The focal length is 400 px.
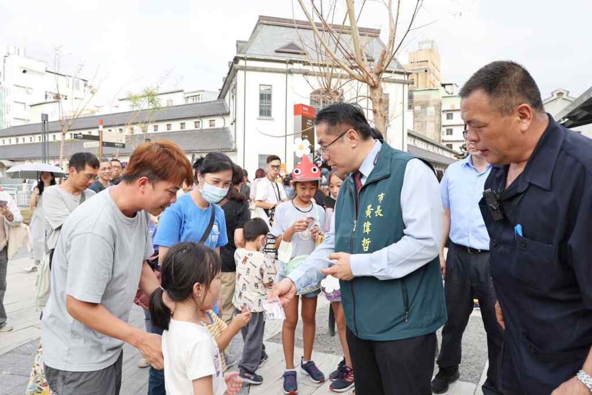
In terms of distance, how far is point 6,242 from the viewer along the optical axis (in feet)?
17.1

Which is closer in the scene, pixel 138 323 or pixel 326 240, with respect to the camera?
pixel 326 240

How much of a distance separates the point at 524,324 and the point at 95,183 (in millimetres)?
5842

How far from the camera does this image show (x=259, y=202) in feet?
24.1

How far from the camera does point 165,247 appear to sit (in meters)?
3.08

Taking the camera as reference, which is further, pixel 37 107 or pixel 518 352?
pixel 37 107

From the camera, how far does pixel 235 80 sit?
1064 inches

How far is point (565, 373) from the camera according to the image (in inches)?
58.5

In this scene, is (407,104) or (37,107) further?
(37,107)

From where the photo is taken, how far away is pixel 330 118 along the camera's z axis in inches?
88.1

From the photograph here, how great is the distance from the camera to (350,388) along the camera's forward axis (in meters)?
3.53

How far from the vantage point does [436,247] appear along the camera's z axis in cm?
196

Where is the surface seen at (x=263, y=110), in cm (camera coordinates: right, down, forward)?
(-213, -575, 2655)

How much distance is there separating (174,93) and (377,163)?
173 feet

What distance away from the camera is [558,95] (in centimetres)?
2084

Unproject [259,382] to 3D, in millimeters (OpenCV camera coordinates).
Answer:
(-335, 1687, 3652)

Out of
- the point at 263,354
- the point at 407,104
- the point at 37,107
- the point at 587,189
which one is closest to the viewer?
the point at 587,189

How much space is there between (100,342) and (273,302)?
88 cm

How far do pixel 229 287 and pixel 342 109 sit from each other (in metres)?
2.48

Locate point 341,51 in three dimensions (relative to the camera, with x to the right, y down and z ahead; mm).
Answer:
(551, -1769, 4863)

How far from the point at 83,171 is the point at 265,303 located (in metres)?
3.03

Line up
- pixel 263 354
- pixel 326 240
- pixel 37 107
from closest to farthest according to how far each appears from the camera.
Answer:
1. pixel 326 240
2. pixel 263 354
3. pixel 37 107

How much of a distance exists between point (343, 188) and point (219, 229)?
152 cm
